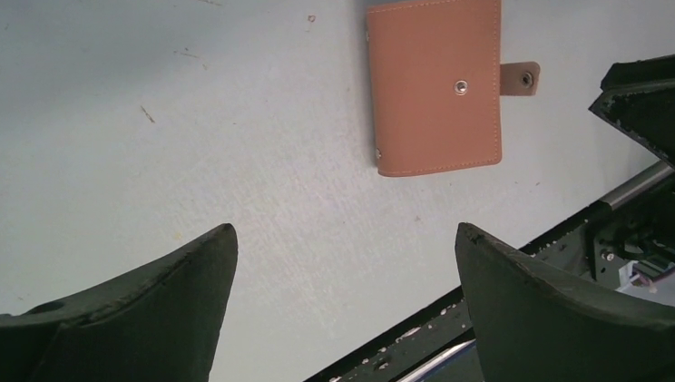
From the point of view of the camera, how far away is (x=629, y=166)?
364 millimetres

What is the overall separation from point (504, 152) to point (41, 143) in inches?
11.92

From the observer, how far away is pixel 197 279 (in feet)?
0.364

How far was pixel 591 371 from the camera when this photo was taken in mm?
65

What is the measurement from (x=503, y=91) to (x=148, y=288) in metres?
0.226

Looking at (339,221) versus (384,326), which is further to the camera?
(384,326)

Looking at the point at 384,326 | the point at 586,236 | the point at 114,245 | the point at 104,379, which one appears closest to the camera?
the point at 104,379

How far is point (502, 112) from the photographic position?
29.0cm

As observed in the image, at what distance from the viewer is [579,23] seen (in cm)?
28.4

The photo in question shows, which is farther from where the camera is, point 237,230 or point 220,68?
point 237,230

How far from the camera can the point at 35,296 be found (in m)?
0.227

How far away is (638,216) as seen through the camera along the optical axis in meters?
0.380

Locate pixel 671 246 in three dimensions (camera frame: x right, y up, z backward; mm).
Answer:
(336, -56, -378)

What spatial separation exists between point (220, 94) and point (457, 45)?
13.8 cm

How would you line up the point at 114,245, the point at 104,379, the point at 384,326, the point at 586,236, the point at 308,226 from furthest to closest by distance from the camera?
1. the point at 586,236
2. the point at 384,326
3. the point at 308,226
4. the point at 114,245
5. the point at 104,379

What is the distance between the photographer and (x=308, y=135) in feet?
0.807

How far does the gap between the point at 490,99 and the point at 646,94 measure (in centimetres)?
8.3

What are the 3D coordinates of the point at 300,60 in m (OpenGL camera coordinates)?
(-0.021, 0.076, -0.228)

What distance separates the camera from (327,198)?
26.7cm

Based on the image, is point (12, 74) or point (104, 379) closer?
point (104, 379)

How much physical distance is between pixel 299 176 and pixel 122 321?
18.3 centimetres

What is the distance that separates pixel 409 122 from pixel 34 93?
0.196 meters

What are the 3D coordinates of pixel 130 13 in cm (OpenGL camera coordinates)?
(-10.2, 8.8, -19.2)
